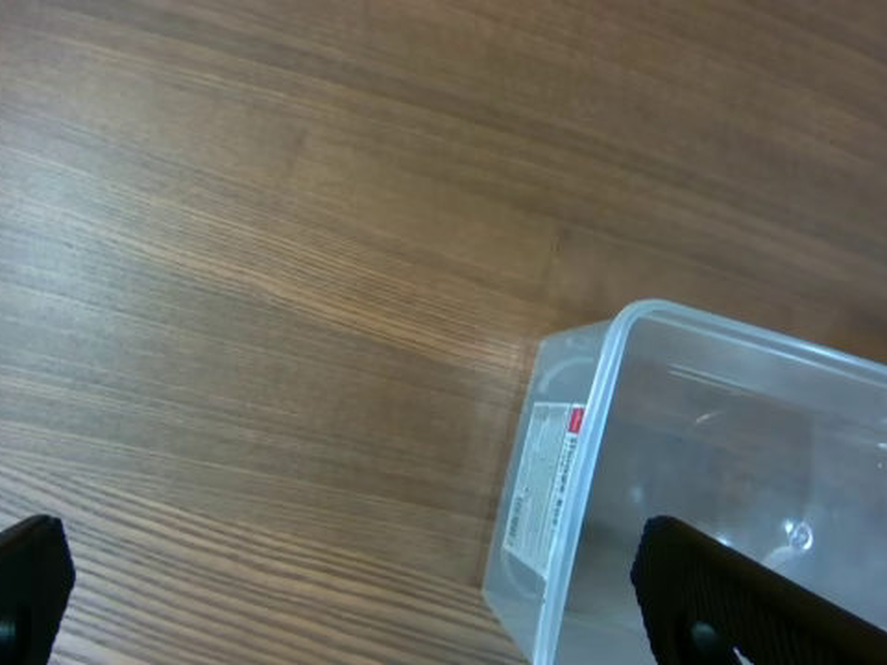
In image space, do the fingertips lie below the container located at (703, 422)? yes
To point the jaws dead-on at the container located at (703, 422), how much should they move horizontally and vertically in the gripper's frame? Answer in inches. 8.5 to the right / 5.5 down
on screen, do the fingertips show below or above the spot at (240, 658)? above
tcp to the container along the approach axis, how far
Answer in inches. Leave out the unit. 9.4
